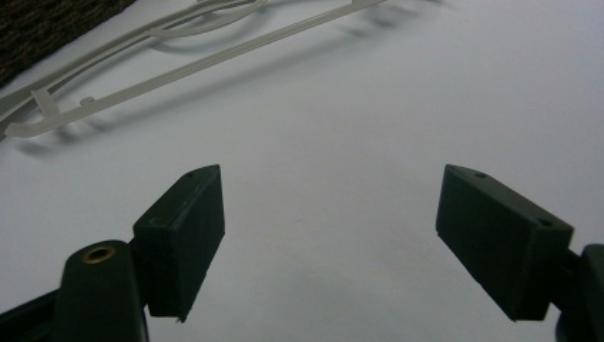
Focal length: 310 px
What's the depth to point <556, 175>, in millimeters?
199 millimeters
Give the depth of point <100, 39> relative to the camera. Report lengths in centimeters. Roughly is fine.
30 centimeters
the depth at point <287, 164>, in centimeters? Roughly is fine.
21 centimeters
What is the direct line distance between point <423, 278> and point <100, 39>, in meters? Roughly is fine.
0.35 meters
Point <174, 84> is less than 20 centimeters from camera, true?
nope
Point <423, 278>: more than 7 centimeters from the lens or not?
yep
